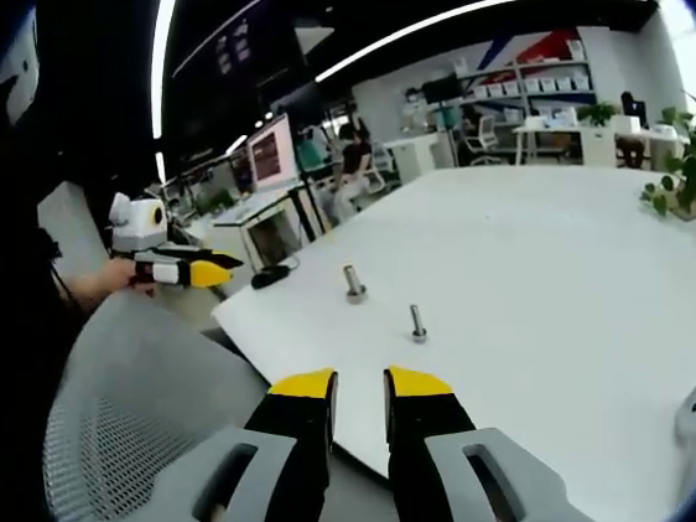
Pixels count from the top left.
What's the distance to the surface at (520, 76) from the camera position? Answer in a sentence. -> In this image, the depth of the surface at (520, 76) is roughly 323.3 centimeters.
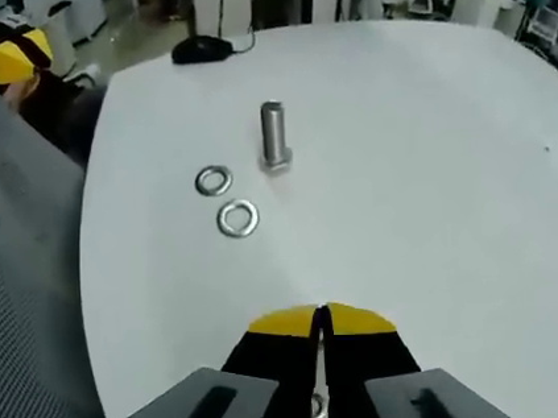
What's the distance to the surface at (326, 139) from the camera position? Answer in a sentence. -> In this image, the depth of the surface at (326, 139) is roughly 28.0 centimeters.
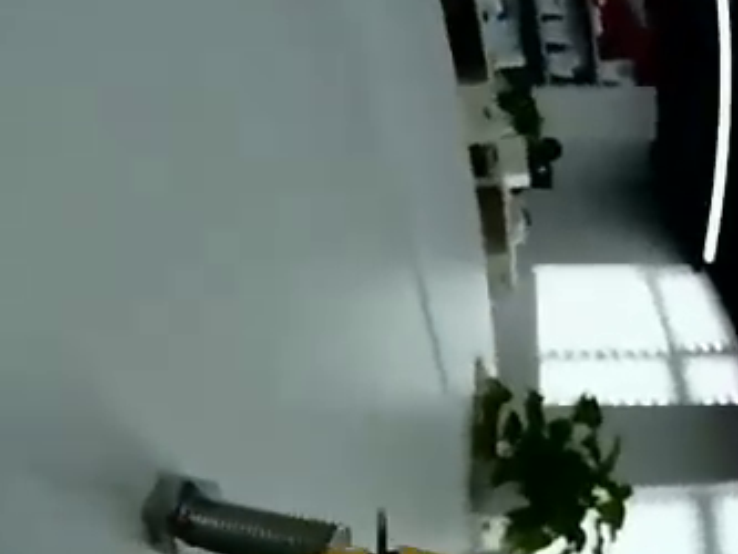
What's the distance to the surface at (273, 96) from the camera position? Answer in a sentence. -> In this image, the depth of the surface at (273, 96) is roughly 23.5 centimeters.
